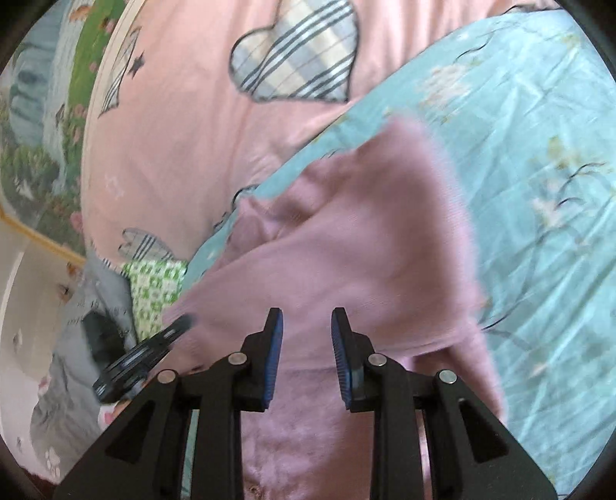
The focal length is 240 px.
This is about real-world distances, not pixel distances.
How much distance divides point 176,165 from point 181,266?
1.113ft

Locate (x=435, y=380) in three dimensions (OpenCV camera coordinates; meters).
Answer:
(0.044, 0.043, 0.065)

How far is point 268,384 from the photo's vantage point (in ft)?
0.24

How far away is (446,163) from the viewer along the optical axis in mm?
163

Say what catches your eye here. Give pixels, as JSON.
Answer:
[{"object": "turquoise floral sheet", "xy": [539, 162]}]

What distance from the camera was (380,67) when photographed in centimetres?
22.7

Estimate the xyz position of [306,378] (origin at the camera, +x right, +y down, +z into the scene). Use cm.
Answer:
(0.0, 12.5, 22.0)

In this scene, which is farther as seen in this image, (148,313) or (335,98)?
(148,313)

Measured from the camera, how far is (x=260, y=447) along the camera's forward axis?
0.707 ft

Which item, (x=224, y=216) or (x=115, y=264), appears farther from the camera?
(x=115, y=264)

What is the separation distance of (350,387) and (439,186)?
0.15 m

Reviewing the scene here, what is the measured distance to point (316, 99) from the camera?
0.27 m

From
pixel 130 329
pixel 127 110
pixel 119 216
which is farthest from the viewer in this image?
pixel 130 329

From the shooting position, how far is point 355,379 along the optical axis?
2.83 inches

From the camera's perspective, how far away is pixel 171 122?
268 millimetres

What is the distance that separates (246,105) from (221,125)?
1.88 inches

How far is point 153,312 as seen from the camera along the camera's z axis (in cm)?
56.8

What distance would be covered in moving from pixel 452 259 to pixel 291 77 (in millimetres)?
282
